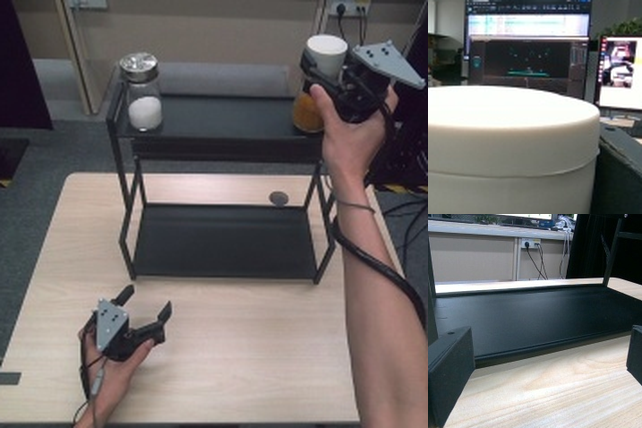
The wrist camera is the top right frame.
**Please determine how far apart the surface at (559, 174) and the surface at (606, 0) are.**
Around 617 centimeters

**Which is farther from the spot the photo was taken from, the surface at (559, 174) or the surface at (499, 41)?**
The surface at (499, 41)

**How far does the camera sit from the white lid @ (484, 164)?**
Around 7 centimeters

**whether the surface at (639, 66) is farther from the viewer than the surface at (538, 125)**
Yes

